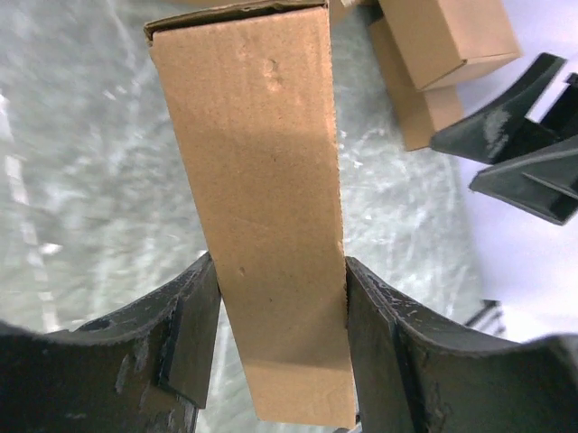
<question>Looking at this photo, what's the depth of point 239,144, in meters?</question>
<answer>The camera is 0.10 meters from point 239,144.</answer>
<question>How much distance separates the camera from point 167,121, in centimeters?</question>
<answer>About 29 centimeters from the camera.</answer>
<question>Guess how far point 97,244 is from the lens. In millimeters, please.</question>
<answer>Around 251 millimeters.</answer>
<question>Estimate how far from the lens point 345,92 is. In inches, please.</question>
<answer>I'd say 17 inches.</answer>
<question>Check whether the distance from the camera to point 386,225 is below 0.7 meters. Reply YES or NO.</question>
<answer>YES.</answer>
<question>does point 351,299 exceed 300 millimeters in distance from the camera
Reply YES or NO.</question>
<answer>NO.</answer>
